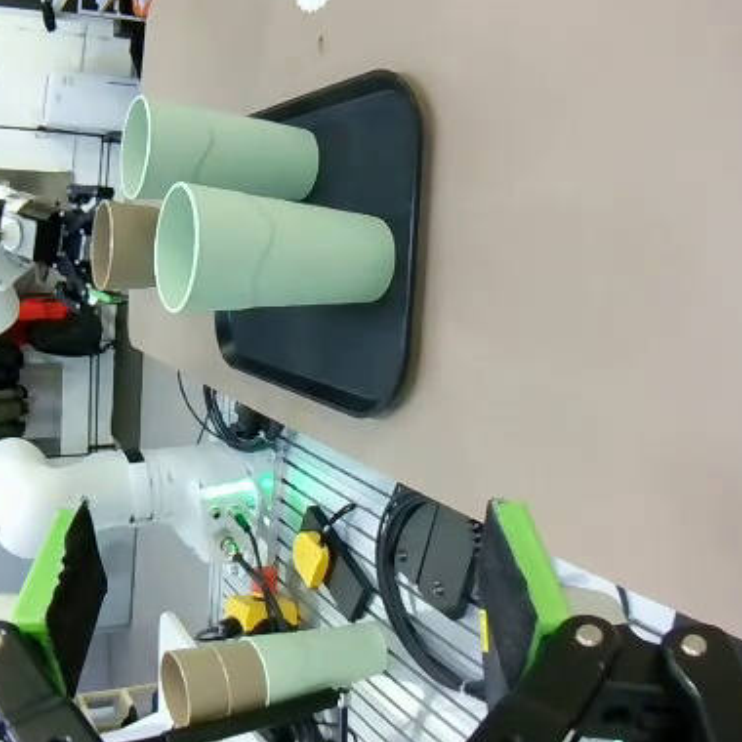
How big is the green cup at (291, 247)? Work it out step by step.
Physical size ≈ 17.2 cm
Edge pixels: (155, 247), (393, 247)
Apparent size = 393 − 155 = 238 px
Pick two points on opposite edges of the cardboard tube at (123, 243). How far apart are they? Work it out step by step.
Physical size ≈ 8.0 cm
Edge pixels: (122, 290), (125, 204)
Apparent size = √((125 − 122)² + (290 − 204)²) = 86 px
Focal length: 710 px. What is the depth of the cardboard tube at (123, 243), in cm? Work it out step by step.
Distance = focal length × physical size / apparent size = 710 × 8.0 / 86 = 66.0 cm
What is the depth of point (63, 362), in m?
4.28
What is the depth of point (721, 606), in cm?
27.0
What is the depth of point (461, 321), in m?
0.45
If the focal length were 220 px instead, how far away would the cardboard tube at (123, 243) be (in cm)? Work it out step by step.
Distance = focal length × physical size / apparent size = 220 × 8.0 / 86 = 20.5 cm
